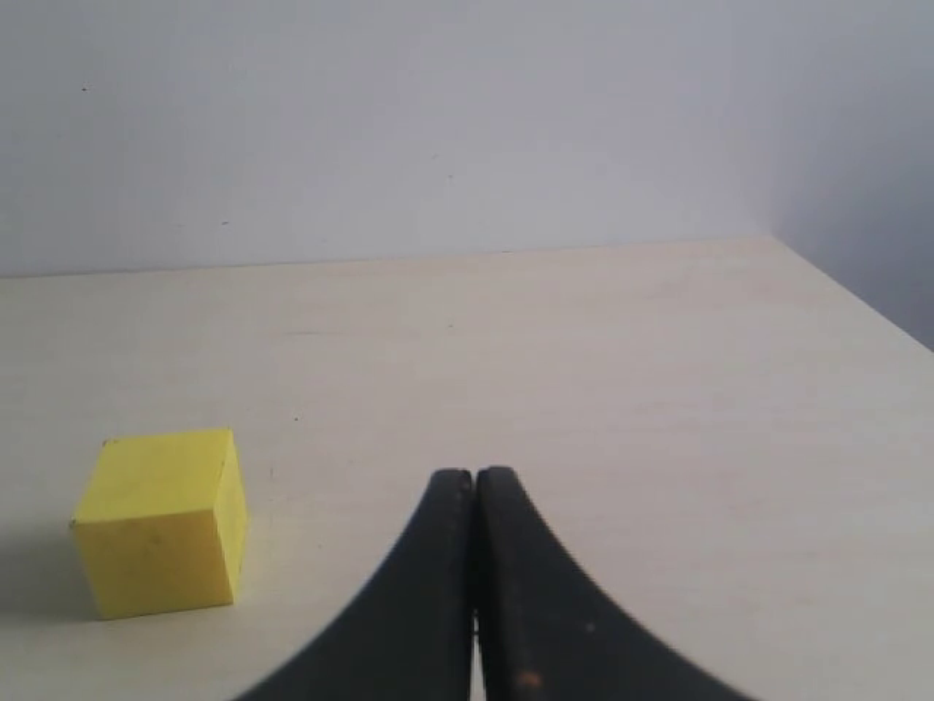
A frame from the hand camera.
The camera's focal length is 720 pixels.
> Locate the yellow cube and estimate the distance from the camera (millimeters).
(162, 520), 297 mm
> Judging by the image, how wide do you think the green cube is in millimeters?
not in view
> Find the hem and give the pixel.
not in this picture
